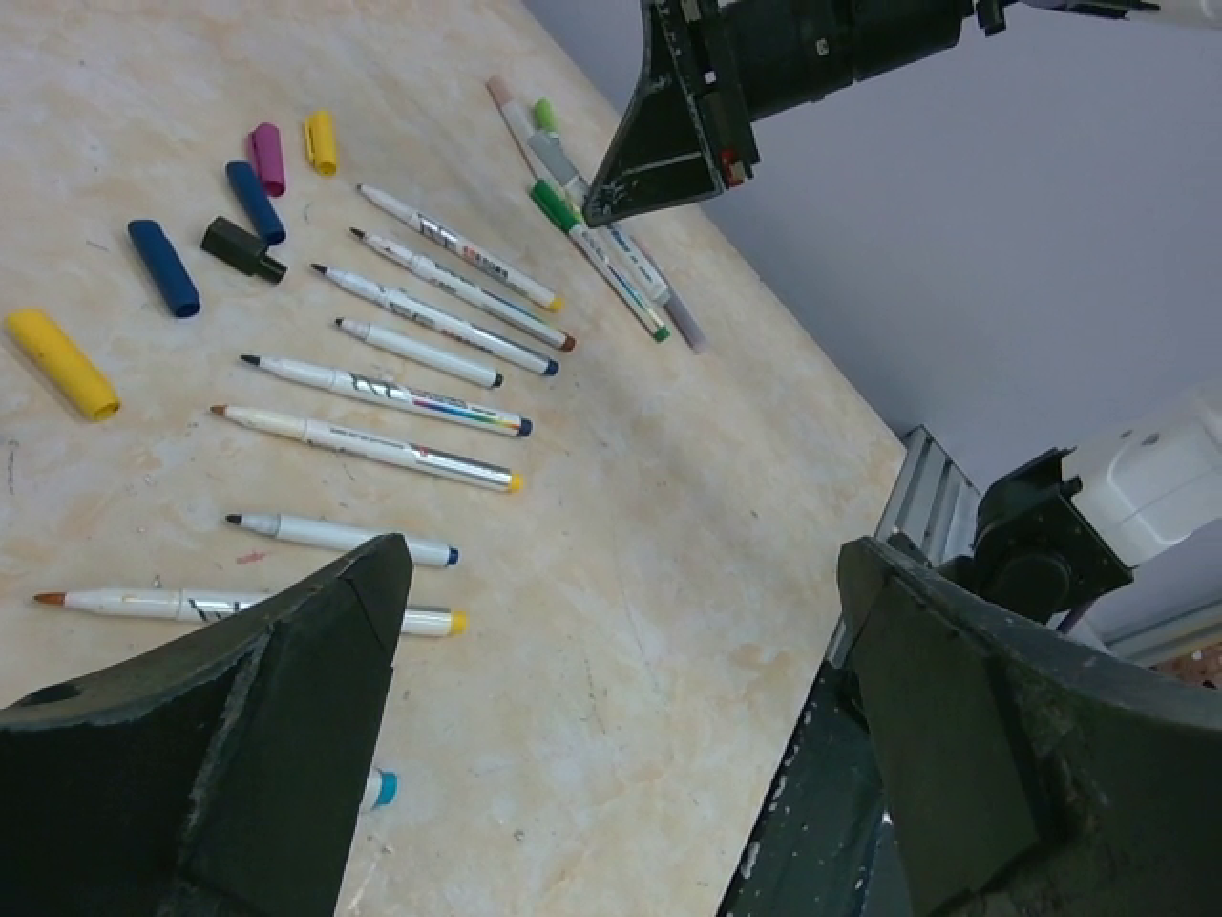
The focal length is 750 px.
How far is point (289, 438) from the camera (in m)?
0.29
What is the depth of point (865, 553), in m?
0.13
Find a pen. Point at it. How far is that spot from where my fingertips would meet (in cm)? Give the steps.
Where the fingertips would meet: pixel (625, 556), depth ≈ 14.9 cm
Pen: pixel (319, 434), depth ≈ 29.6 cm
Forward = object depth - fingertip depth = 29.6 - 14.9 = 14.7 cm
Right of the fingertips ≈ -12.1 cm
Down from the fingertips ≈ -2.9 cm
Straight-line distance = √(forward² + right² + down²) = √(14.7² + (-12.1)² + (-2.9)²) = 19.3 cm
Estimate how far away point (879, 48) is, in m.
0.35
